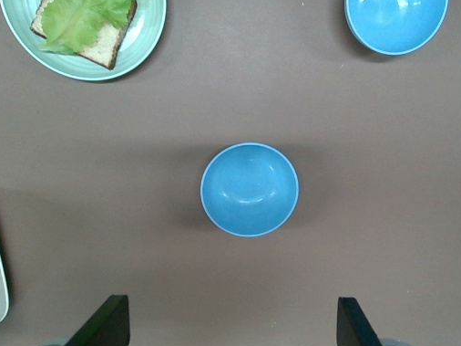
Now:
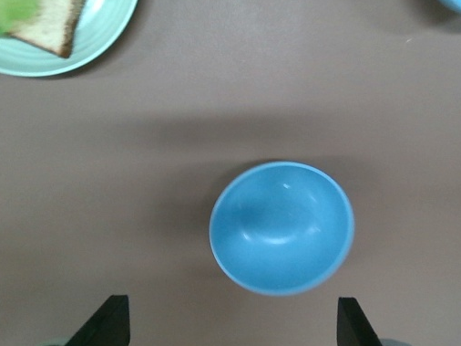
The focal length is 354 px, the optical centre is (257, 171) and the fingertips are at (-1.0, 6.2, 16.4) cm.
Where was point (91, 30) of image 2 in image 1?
[128, 52]
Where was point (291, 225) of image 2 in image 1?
[258, 191]
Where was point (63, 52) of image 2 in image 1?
[109, 66]
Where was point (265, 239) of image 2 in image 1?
[240, 201]
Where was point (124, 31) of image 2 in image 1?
[150, 54]
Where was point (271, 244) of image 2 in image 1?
[244, 203]
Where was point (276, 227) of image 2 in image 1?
[247, 192]
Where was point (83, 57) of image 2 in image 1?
[122, 69]
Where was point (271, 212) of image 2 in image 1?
[244, 181]
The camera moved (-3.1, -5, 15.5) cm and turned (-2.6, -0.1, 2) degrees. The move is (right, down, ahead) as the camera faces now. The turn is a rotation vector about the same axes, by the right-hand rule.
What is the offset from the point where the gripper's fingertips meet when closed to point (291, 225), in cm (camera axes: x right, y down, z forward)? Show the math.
Same point in image 1: (258, 191)
Lens distortion: small
Without the rotation = (258, 191) rotated by (2.6, 0.1, -2) degrees = (259, 175)
Shift in y = 175 − 225 = -50 px
Pixels from centre = 175 − 171 = 4 px
Depth = (focal length × move down − pixels from centre × move ahead) / shift = (354 × (-5) − 4 × 15.5) / (-50) = (-1770 − 62) / (-50) = -1832 / (-50) = 36.6 cm
Right of the camera = (x − centre x) × depth / focal length = (291 − 257) × 36.6 / 354 = 3.5 cm
Down from the camera = (y − centre y) × depth / focal length = (225 − 171) × 36.6 / 354 = 5.6 cm
Offset = (right, down, depth) − fingertips = (3.5, 5.6, 36.6) − (-1.0, 6.2, 16.4) = (4.5, -0.6, 20.2) cm
Between the fingers? no
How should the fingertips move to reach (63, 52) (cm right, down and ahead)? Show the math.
Same point in image 1: (109, 66)
Lens distortion: small
Without the rotation = (109, 66) rotated by (2.6, 0.1, -2) degrees = (104, 54)
Shift in x = 104 − 63 = 41 px
Pixels from centre = 104 − 257 = -153 px
Depth = (focal length × move right − pixels from centre × move ahead) / shift = (354 × (-3.1) − (-153) × 15.5) / 41 = (-1097.4 − (-2371.5)) / 41 = 1274.1 / 41 = 31.1 cm
Right of the camera = (x − centre x) × depth / focal length = (63 − 257) × 31.1 / 354 = -17.0 cm
Down from the camera = (y − centre y) × depth / focal length = (52 − 171) × 31.1 / 354 = -10.5 cm
Offset = (right, down, depth) − fingertips = (-17.0, -10.5, 31.1) − (-1.0, 6.2, 16.4) = (-16.0, -16.7, 14.7) cm
Between the fingers? no
